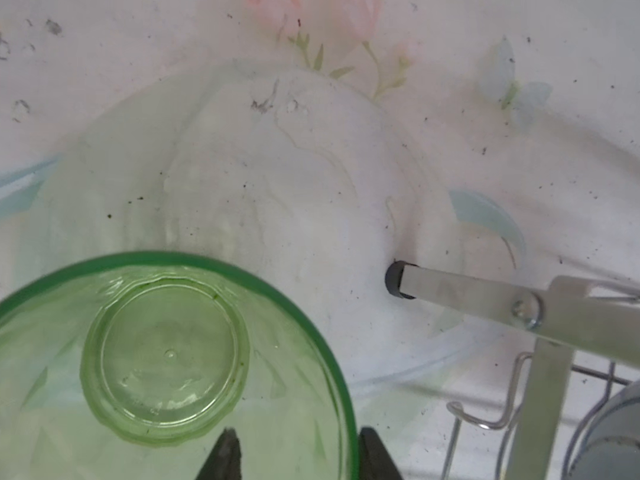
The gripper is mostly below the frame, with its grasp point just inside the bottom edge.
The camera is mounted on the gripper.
* **the green tumbler at (23, 438) distance from fingertips:** 11.7 cm.
